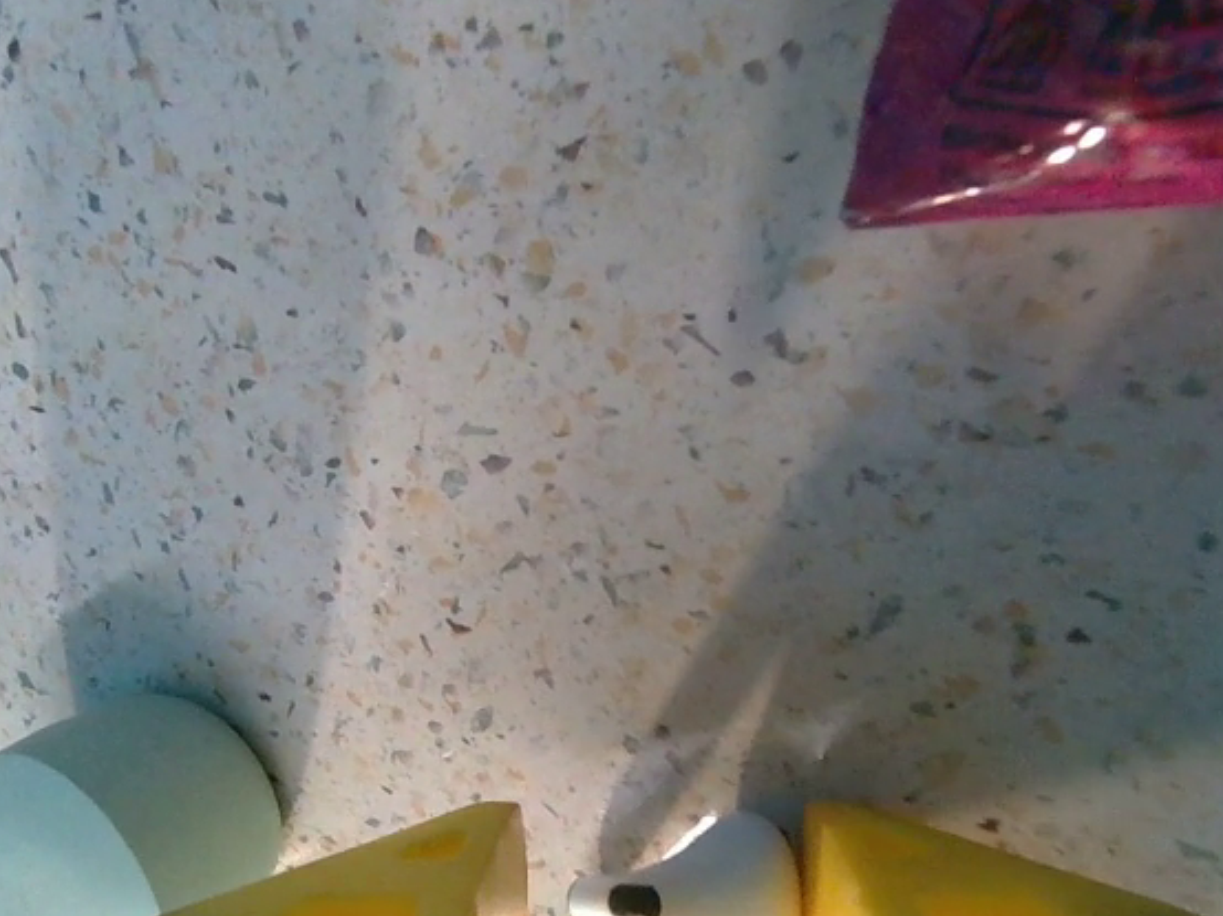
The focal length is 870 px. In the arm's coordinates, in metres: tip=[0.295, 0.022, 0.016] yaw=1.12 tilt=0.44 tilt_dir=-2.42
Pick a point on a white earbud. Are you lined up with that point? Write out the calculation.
White earbud: at (711, 914)
Where the gripper would land: (660, 846)
Gap right in the picture ≈ 0.008 m
Gap up in the picture ≈ -0.001 m
Picture right, in the arm's axes = (cos(yaw), sin(yaw)) = (cos(1.12), sin(1.12)) = (0.436, 0.900)
Picture up, in the arm's axes = (-sin(yaw), cos(yaw)) = (-0.900, 0.436)
Move = gap right × picture right + gap up × picture up = 0.008 × (0.436, 0.900) + (-0.001) × (-0.900, 0.436) = (0.004, 0.007) m
New position = tip + move = (0.295, 0.022) + (0.004, 0.007) = (0.299, 0.029) m
Distance to move = √(0.004² + 0.007²) = 0.008 m
Lined up (within 0.02 m)? 0.008 < 0.02, so yes
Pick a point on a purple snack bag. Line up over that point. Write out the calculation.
Purple snack bag: at (1109, 98)
Where the gripper would land: (660, 846)
Gap right in the picture ≈ 0.034 m
Gap up in the picture ≈ 0.068 m
Picture right, in the arm's axes = (cos(yaw), sin(yaw)) = (cos(1.12), sin(1.12)) = (0.436, 0.900)
Picture up, in the arm's axes = (-sin(yaw), cos(yaw)) = (-0.900, 0.436)
Move = gap right × picture right + gap up × picture up = 0.034 × (0.436, 0.900) + 0.068 × (-0.900, 0.436) = (-0.046, 0.060) m
New position = tip + move = (0.295, 0.022) + (-0.046, 0.060) = (0.249, 0.082) m
Distance to move = √((-0.046)² + 0.060²) = 0.076 m
Lined up to begin with (within 0.02 m)? 0.076 ≥ 0.02, so no
